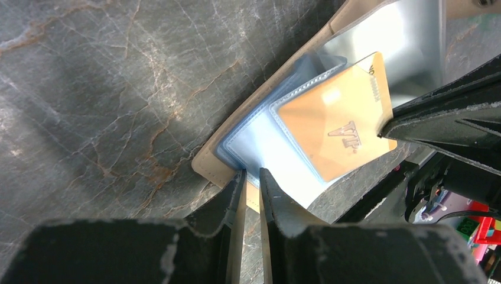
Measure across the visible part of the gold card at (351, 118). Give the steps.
Physical span ≈ 5.3 cm
Edge pixels: (301, 147), (389, 97)
Apparent span = sqrt((389 - 301)^2 + (147 - 97)^2) = 101 px
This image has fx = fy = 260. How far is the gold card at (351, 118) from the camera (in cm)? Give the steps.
Distance from the camera = focal length * physical span / apparent span = 260 * 5.3 / 101 = 13.6 cm
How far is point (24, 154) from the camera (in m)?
0.090
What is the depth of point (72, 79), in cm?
9.1
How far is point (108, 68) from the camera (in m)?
0.096
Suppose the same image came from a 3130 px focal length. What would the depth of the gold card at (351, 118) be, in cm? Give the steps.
Distance from the camera = focal length * physical span / apparent span = 3130 * 5.3 / 101 = 164.2 cm
